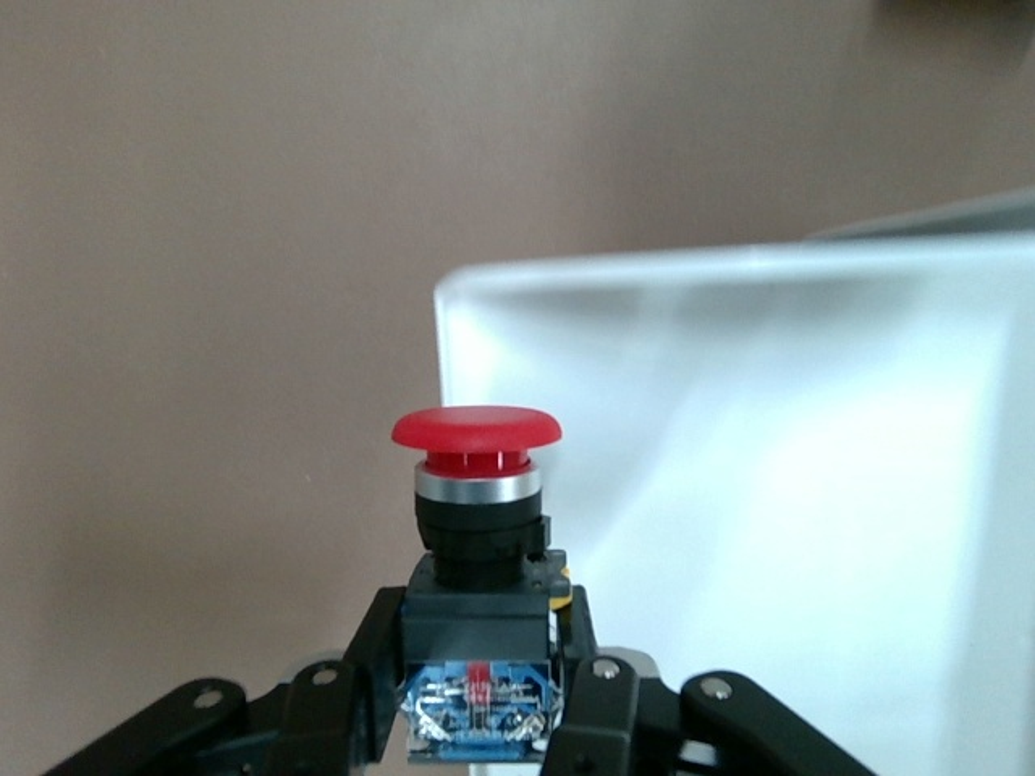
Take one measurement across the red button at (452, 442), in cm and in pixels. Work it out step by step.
Physical span ≈ 3.6 cm
Opposite edges: (397, 442), (552, 442)
Span in pixels = 552 - 397 = 155 px
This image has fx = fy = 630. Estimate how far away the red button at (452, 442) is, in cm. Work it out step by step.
Distance = focal length · physical span / span in pixels = 630 · 3.6 / 155 = 14.6 cm
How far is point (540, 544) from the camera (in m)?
0.146
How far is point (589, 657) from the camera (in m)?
0.122
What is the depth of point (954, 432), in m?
0.238
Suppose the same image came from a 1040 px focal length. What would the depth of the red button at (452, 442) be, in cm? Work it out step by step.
Distance = focal length · physical span / span in pixels = 1040 · 3.6 / 155 = 24.2 cm
